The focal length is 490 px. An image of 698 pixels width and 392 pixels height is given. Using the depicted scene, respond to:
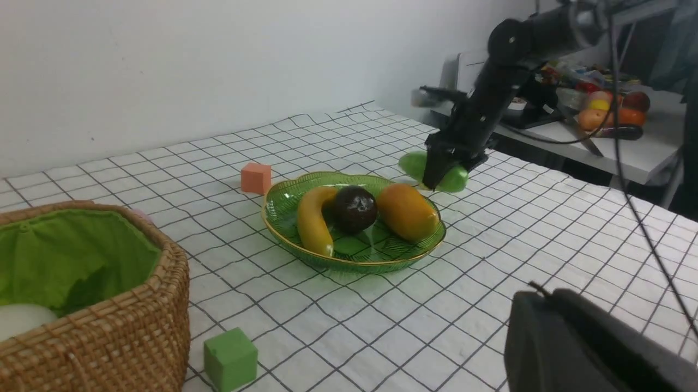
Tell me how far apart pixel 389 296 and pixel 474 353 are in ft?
0.397

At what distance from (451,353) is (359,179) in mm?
310

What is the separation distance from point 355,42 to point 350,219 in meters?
0.596

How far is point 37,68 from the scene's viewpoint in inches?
27.63

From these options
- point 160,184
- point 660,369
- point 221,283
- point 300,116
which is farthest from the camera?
point 300,116

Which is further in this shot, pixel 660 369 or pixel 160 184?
pixel 160 184

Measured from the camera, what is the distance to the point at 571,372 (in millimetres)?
85

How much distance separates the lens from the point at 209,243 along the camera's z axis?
25.53 inches

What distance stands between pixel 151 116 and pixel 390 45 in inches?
23.60

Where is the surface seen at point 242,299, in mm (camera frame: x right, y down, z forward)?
(-125, 111, 560)

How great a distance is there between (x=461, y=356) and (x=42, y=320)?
1.282 ft

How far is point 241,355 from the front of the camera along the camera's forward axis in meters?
0.437

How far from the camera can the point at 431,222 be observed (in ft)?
2.146

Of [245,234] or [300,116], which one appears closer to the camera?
[245,234]

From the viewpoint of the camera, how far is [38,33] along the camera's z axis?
0.681 m

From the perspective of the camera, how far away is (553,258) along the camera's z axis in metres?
0.735

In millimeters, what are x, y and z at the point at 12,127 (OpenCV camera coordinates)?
(-489, -107, 710)

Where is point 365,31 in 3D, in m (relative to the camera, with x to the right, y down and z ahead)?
(0.029, -0.383, 1.108)

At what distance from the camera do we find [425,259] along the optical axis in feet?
2.246

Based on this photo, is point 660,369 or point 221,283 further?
point 221,283

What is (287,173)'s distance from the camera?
859 millimetres

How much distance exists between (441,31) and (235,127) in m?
0.659

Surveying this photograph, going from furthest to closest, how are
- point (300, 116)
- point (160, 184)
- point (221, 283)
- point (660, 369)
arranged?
point (300, 116) → point (160, 184) → point (221, 283) → point (660, 369)
